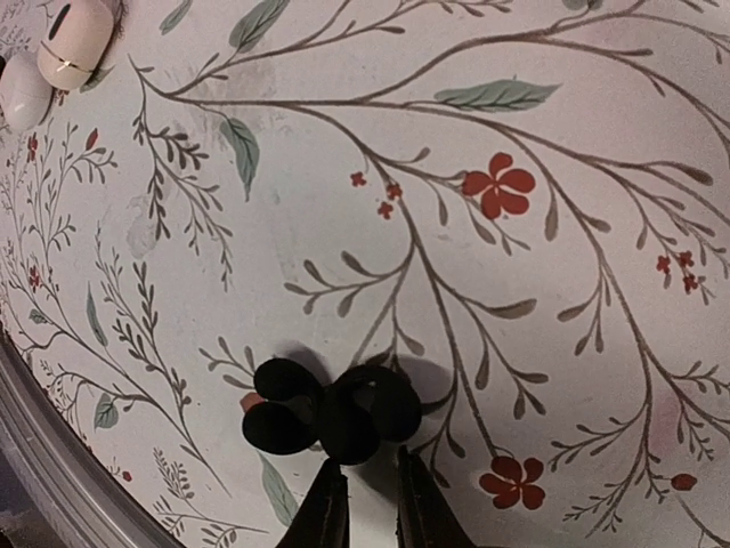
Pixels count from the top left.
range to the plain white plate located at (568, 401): Not in this picture.
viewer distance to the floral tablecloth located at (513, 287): 83 millimetres.
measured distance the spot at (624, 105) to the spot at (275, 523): 160 millimetres.
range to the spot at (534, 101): 77 millimetres.
